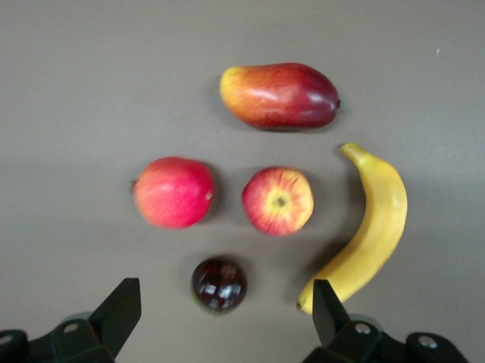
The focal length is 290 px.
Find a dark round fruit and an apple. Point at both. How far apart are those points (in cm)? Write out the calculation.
Dark round fruit: at (220, 283), depth ≈ 30.0 cm
Apple: at (276, 194), depth ≈ 27.4 cm
Gap in the image plane ≈ 10.7 cm
Depth gap = 30.0 - 27.4 = 2.6 cm
Straight-line distance = sqrt(gap in the image plane^2 + depth gap^2) = sqrt(10.7^2 + 2.6^2) = 11.0 cm
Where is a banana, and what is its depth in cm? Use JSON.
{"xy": [352, 268], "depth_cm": 30.4}
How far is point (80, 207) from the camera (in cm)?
36.0
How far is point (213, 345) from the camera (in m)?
0.36
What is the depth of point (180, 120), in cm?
34.3
